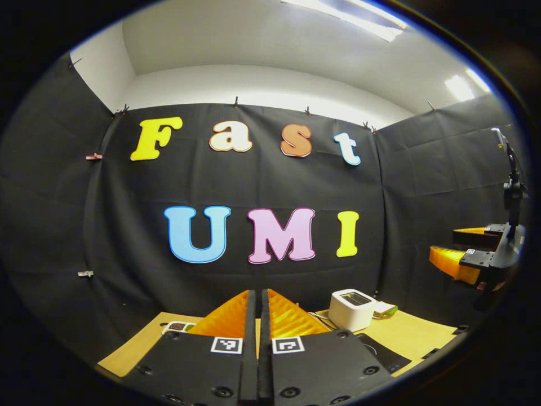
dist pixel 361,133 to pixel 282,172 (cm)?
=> 77.1 centimeters.
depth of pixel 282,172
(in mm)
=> 947 millimeters.
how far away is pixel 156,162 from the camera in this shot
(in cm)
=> 80.2 centimeters.
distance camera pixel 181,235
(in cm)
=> 77.4 centimeters.
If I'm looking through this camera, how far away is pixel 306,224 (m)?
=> 0.924 meters.
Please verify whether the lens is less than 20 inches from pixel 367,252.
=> No.
